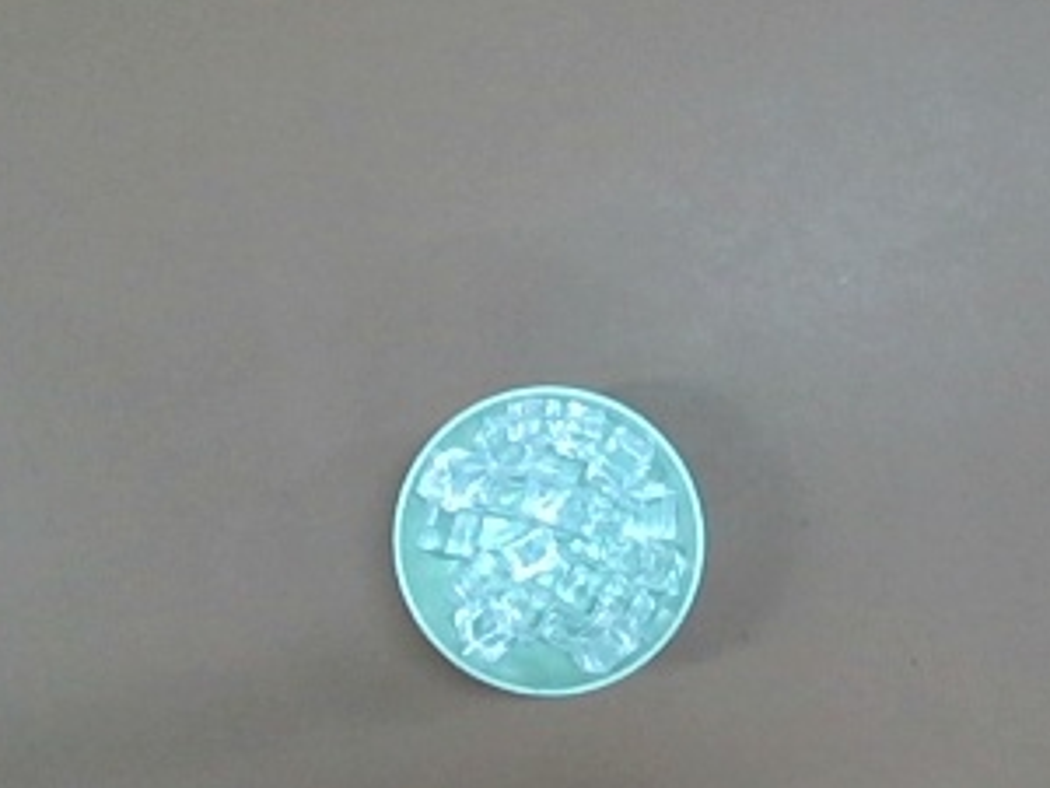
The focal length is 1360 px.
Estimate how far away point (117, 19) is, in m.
0.616
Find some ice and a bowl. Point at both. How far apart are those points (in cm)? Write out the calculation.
Ice: at (554, 534), depth ≈ 61.1 cm
Bowl: at (418, 551), depth ≈ 59.7 cm
Difference in the image plane ≈ 5.9 cm
Depth difference = 61.1 - 59.7 = 1.4 cm
Straight-line distance = √(difference in the image plane² + depth difference²) = √(5.9² + 1.4²) = 6.1 cm
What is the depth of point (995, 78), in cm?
62.6
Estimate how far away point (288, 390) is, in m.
0.630
